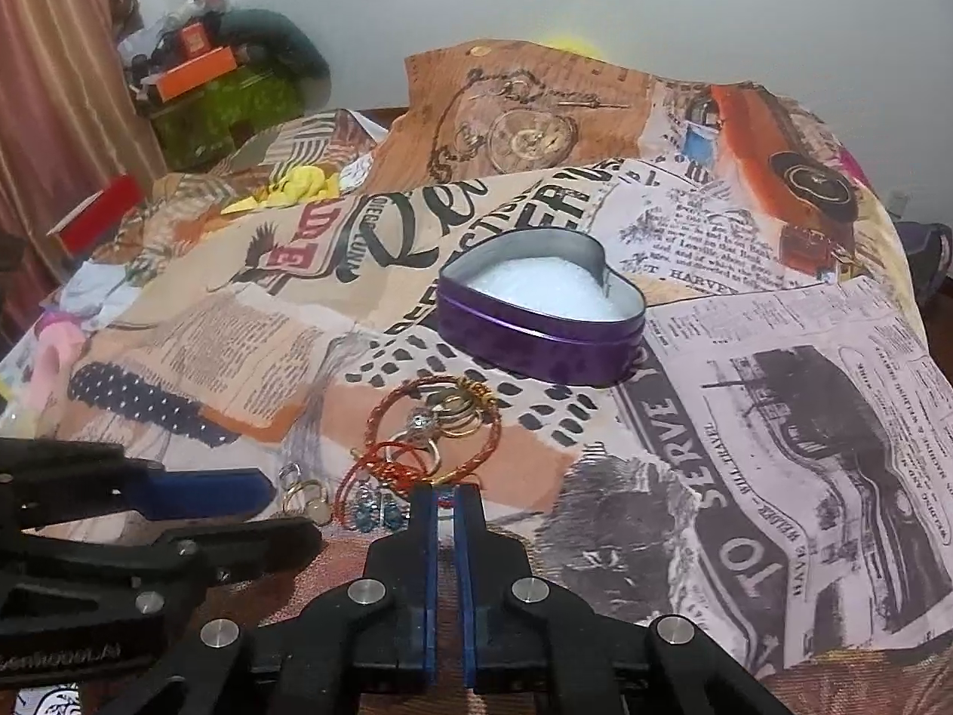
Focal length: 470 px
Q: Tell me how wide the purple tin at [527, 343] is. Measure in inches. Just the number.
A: 3.9
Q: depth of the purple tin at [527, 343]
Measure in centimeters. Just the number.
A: 20.5
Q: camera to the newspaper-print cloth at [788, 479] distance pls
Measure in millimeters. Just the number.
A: 146
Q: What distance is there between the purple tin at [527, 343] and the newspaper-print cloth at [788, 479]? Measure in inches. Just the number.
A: 5.1
